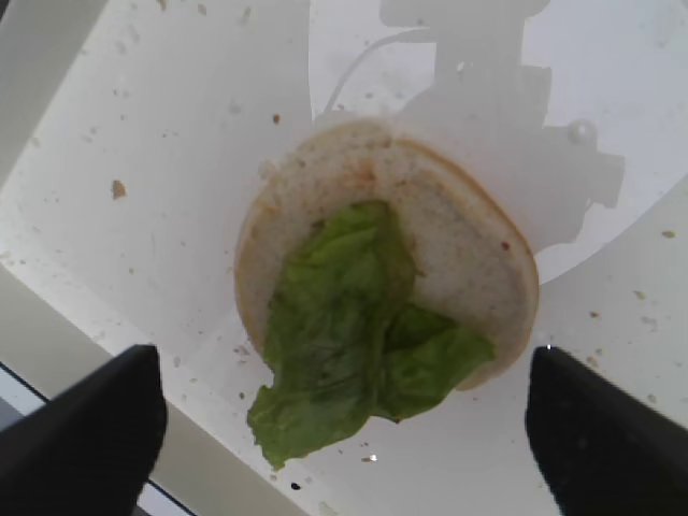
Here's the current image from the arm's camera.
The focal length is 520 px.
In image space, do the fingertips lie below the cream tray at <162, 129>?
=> Yes.
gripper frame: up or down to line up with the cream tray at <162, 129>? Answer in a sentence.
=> To aim directly at the cream tray at <162, 129>, the end effector must shift, in its own frame, up.
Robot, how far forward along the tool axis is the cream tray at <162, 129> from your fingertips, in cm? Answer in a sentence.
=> Only counting the approach direction, the cream tray at <162, 129> is forward of the fingertip plane by 6.2 cm.
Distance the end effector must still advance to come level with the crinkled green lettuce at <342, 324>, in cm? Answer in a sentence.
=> The forward offset of the crinkled green lettuce at <342, 324> from the gripper's fingertips along the tool axis is 2.6 cm.
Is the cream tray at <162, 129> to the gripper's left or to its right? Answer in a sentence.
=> Relative to the gripper, the cream tray at <162, 129> is on the left.
